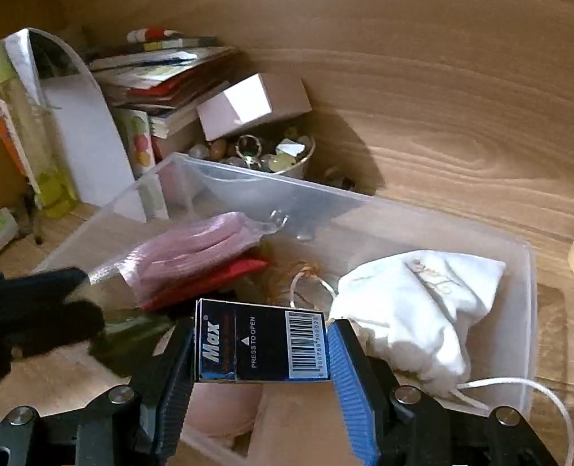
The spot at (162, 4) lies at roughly 29.5 cm from the camera.
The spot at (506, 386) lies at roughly 11.4 cm from the camera.
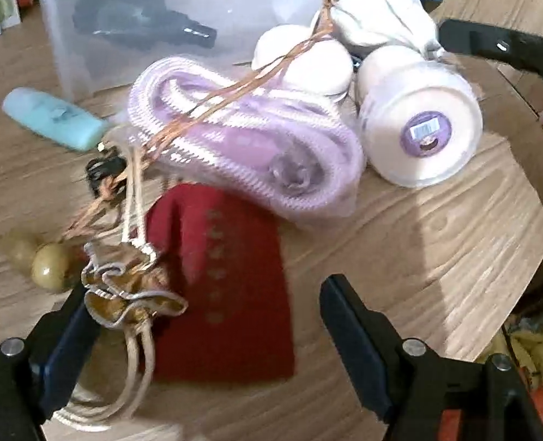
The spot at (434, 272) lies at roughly 15.5 cm from the camera.
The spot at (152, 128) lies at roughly 13.1 cm from the camera.
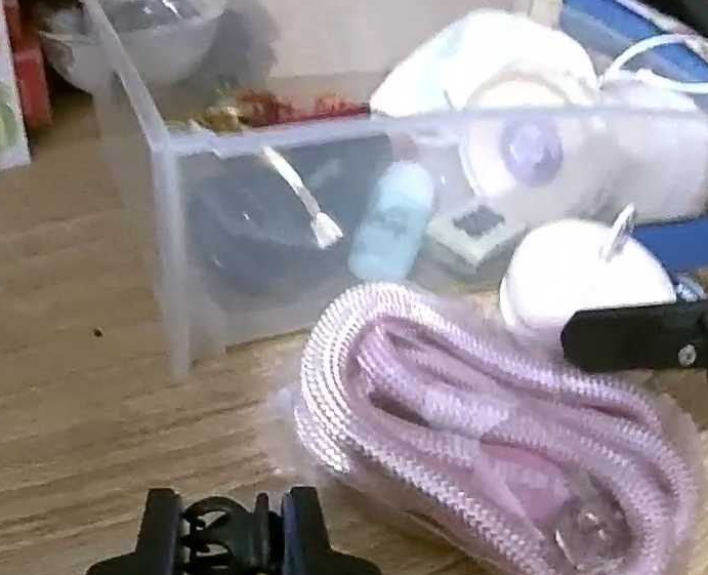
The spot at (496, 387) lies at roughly 17.4 cm from the camera.
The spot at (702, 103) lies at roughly 25.6 cm from the camera.
